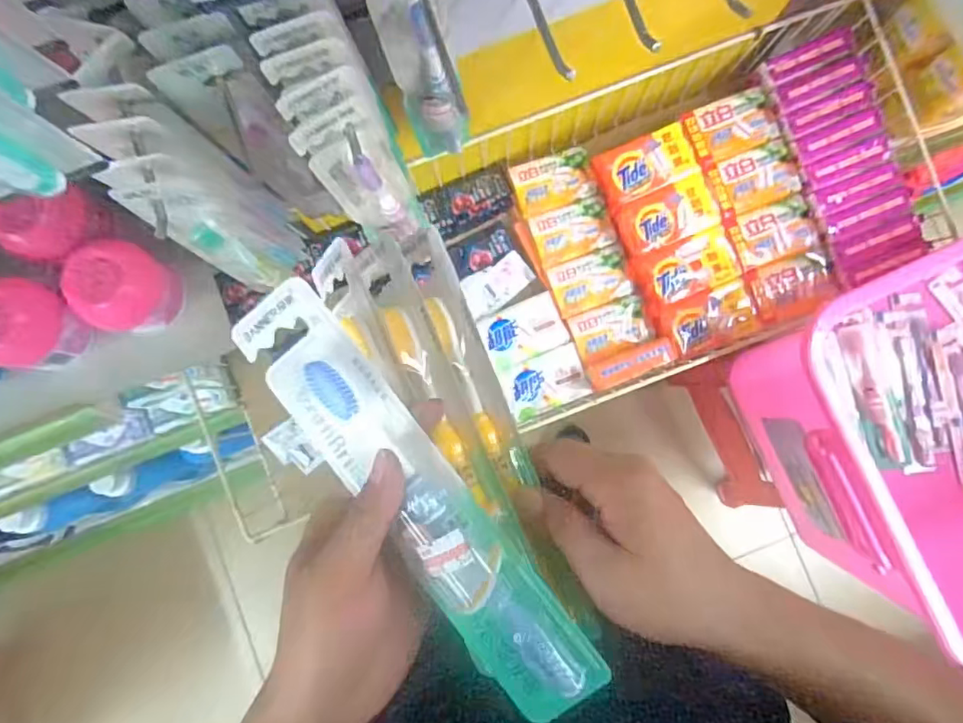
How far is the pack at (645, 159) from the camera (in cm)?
69.0
